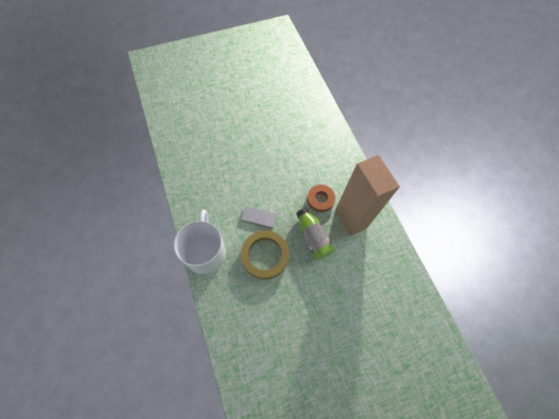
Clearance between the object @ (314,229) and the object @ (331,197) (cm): 1.8 cm
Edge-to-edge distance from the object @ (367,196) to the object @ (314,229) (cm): 5.7 cm
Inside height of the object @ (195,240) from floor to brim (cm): 8.5 cm
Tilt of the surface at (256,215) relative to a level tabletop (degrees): 0°
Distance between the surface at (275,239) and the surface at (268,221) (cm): 5.3 cm
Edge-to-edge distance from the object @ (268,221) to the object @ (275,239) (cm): 1.4 cm
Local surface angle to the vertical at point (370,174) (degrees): 89°
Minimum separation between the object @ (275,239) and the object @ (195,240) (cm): 3.6 cm
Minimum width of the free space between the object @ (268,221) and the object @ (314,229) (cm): 4.6 cm
